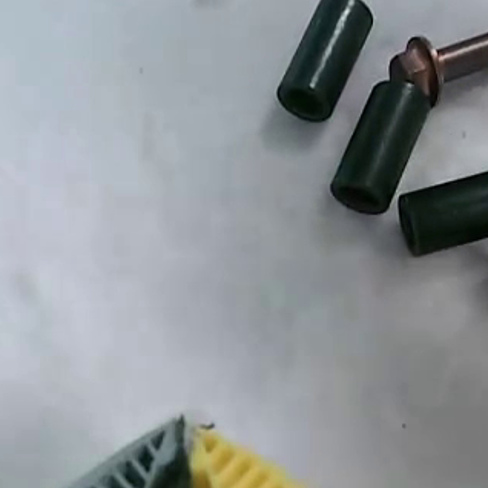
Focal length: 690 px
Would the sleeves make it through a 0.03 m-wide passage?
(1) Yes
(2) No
1

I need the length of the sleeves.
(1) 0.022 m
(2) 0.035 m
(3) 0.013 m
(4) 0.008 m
2

